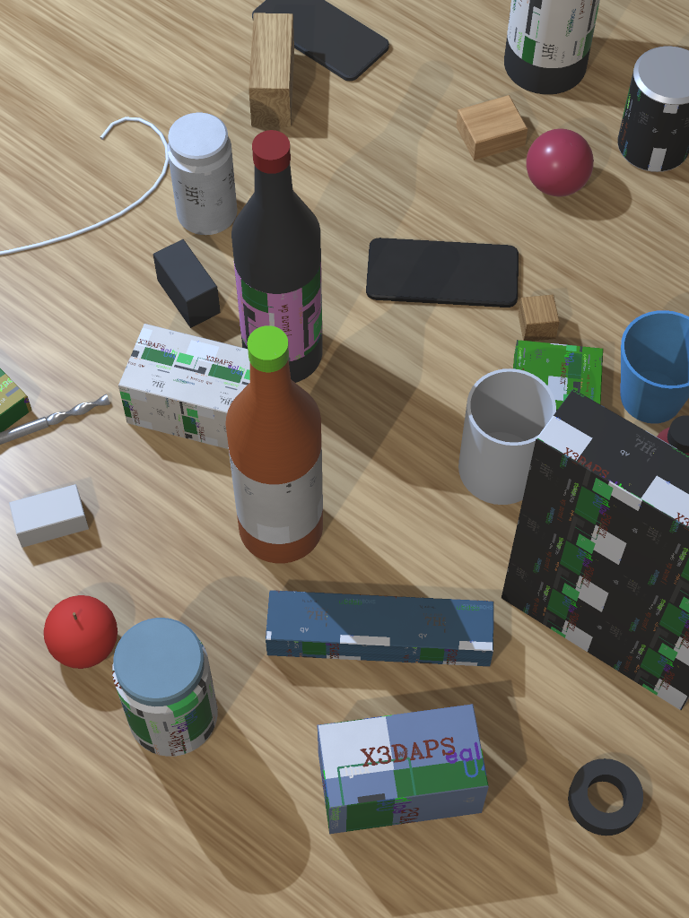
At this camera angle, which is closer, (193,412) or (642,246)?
(193,412)

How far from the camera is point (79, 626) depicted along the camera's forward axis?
1332mm

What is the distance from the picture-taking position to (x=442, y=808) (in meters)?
1.28

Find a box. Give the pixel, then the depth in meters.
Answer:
(187, 283), 1.511 meters

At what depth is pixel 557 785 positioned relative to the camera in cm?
132.6

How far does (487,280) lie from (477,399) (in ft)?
0.64

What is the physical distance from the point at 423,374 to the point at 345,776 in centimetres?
42.8

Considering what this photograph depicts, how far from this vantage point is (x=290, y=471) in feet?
4.19

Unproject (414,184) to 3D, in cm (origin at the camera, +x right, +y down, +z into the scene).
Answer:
(7.0, -27.8, 162.5)

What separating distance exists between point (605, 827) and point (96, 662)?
0.44 m

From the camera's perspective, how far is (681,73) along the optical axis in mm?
1552

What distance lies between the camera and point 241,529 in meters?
1.41

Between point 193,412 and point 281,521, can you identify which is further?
point 193,412

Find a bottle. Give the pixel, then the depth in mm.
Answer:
[279, 258], 1341 mm

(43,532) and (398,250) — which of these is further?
(398,250)

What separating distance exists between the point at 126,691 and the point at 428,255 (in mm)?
568

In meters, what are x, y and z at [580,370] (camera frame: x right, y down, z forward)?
(0.219, -0.082, 1.486)

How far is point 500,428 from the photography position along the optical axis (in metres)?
1.48

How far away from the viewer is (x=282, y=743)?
1.34 meters
